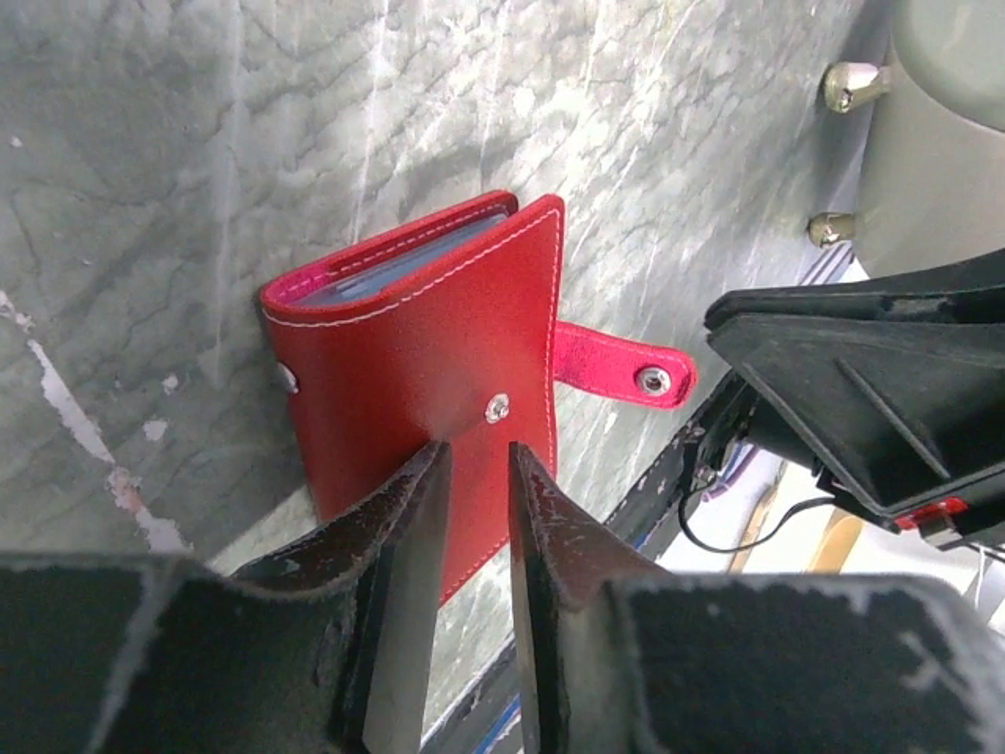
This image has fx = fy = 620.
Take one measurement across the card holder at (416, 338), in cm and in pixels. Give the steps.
True size ≈ 7.8 cm
Opposite edges: (310, 480), (561, 274)
Apparent size = √((561 − 310)² + (480 − 274)²) = 325 px
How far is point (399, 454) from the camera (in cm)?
13.7
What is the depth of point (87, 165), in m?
0.085
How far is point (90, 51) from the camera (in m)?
0.081
